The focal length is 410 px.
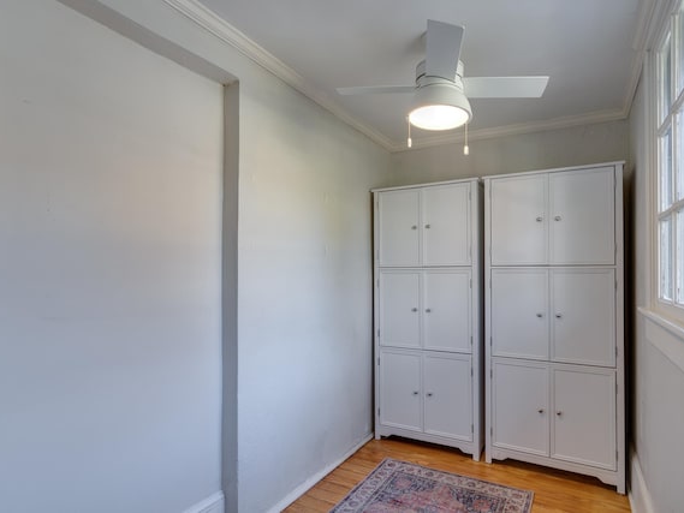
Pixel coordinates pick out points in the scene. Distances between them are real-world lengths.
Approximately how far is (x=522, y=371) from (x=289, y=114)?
2.29 metres

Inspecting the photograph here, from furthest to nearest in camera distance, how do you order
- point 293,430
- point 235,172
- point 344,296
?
point 344,296 > point 293,430 > point 235,172

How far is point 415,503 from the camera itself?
7.77 feet

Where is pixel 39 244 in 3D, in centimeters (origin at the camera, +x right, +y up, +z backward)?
(-103, 4, -142)

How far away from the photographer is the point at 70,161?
1.50 meters

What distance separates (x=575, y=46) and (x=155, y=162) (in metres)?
2.09

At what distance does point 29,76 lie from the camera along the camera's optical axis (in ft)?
4.60

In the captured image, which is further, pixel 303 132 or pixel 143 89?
pixel 303 132

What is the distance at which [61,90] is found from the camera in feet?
4.87

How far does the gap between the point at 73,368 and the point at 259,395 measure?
2.99 ft

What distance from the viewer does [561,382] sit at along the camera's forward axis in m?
2.67

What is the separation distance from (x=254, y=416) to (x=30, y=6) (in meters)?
1.92

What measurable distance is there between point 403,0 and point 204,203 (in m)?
1.26

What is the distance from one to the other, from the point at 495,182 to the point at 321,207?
1260 mm

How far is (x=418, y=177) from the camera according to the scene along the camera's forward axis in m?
3.64

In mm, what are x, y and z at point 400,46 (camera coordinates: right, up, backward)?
(294, 1047, -2030)

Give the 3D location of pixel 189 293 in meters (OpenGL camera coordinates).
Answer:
(-0.71, -0.17, -1.92)

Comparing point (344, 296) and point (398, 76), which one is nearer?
point (398, 76)

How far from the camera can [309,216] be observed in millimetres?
2614

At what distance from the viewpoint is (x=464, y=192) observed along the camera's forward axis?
2981mm

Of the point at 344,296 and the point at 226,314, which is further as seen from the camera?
the point at 344,296

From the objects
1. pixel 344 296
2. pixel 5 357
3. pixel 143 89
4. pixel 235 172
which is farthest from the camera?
pixel 344 296

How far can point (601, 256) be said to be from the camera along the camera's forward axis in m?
2.56
